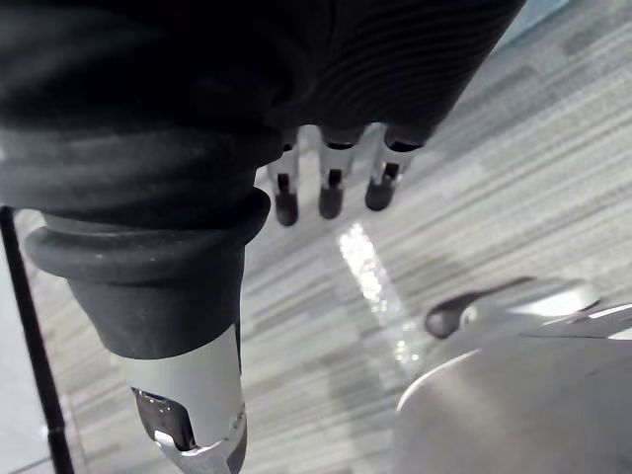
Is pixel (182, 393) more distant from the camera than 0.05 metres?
Yes.
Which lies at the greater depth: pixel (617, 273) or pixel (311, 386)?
Pixel (311, 386) is farther.
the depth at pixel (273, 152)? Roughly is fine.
0.06 metres.
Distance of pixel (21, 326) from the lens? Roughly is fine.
Roughly 0.97 metres from the viewpoint.
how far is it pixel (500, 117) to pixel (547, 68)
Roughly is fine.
0.10 metres or so.
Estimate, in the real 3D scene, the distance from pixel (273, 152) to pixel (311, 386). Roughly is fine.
Best guess: 0.63 metres.
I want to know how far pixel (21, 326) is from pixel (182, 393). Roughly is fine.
Straight line: 1.30 metres.
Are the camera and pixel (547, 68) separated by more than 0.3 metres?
Yes.
